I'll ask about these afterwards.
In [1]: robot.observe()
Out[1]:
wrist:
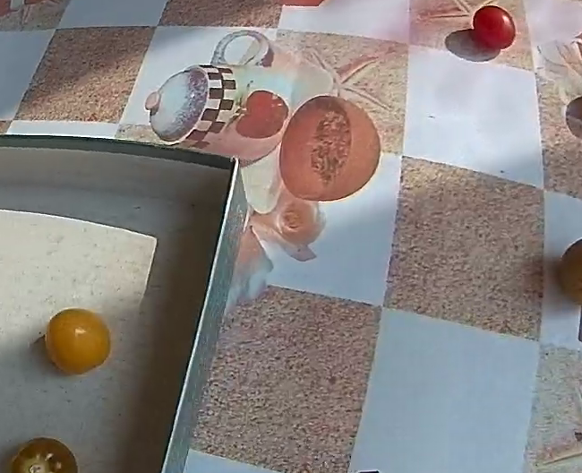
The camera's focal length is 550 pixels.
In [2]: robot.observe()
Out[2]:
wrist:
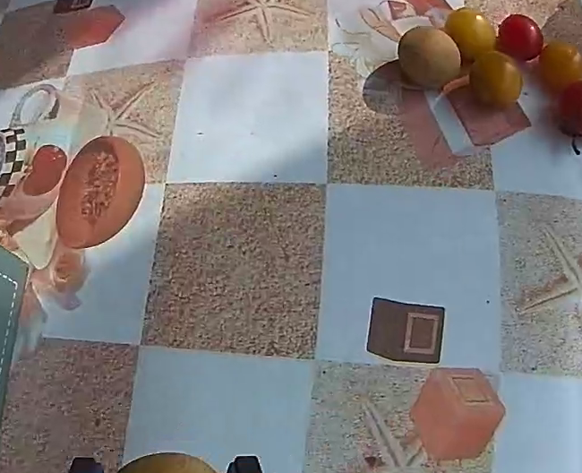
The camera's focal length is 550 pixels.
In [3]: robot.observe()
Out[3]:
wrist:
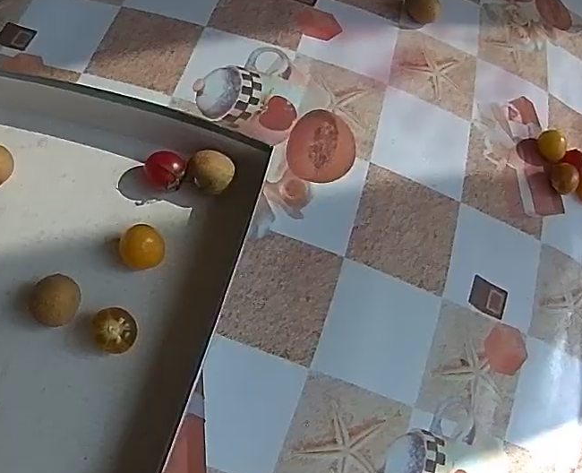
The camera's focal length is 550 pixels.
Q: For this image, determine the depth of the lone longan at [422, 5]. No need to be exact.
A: The camera is 380 mm from the lone longan at [422, 5].
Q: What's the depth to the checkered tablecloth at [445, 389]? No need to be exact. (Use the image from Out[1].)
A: The camera is 188 mm from the checkered tablecloth at [445, 389].
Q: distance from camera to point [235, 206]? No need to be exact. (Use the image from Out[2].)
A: The depth is 208 mm.
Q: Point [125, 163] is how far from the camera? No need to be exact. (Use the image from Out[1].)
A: Point [125, 163] sits about 206 mm away.
